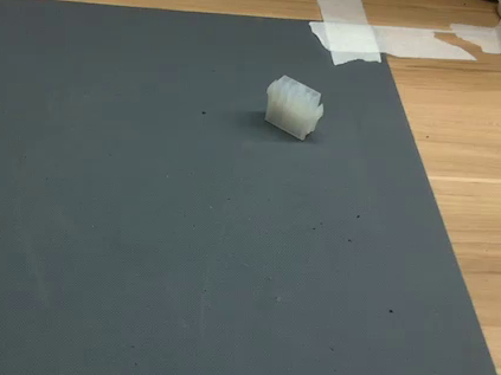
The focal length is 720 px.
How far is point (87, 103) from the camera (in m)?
0.376
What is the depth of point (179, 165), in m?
0.351
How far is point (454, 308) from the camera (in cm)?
31.0
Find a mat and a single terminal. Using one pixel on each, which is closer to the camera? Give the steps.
Mat: pixel (98, 245), depth ~ 31.1 cm
Single terminal: pixel (295, 108), depth ~ 36.4 cm
Compare the depths: 31.1 < 36.4
Closer to the camera: mat
